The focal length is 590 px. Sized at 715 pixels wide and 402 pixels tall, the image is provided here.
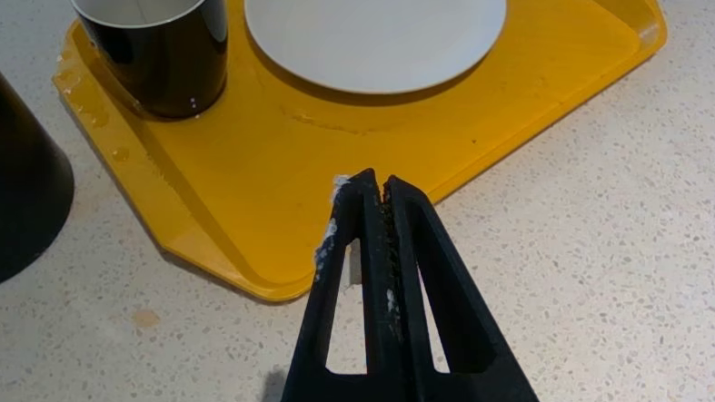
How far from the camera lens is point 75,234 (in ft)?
1.21

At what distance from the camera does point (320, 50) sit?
0.44m

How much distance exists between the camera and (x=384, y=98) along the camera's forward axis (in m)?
0.44

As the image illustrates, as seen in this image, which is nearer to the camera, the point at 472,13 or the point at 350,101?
the point at 350,101

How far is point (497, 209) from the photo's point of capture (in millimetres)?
390

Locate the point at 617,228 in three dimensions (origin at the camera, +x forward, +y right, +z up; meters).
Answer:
(0.385, 0.165, -0.017)

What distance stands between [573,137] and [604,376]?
0.17 metres

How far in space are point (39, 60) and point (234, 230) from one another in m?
0.23

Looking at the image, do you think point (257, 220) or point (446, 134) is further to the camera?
point (446, 134)

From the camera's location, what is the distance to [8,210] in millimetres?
326

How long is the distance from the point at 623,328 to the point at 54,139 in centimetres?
39.1

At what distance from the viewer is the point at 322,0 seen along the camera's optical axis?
18.68 inches

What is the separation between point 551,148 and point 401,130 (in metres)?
0.10

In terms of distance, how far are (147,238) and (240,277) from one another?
0.08 m

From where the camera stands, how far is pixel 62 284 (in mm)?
351

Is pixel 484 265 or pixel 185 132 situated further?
pixel 185 132

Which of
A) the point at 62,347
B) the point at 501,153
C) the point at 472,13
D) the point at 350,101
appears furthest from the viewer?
the point at 472,13

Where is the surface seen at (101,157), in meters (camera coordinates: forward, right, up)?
(0.403, -0.177, 0.031)

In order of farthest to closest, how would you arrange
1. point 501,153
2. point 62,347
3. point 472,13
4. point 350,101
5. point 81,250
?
point 472,13
point 350,101
point 501,153
point 81,250
point 62,347

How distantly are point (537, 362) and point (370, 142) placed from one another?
0.18 m

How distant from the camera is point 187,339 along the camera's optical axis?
335mm

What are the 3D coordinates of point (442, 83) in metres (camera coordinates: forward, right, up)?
(0.446, 0.063, 0.088)

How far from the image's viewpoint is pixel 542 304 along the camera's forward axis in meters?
0.35
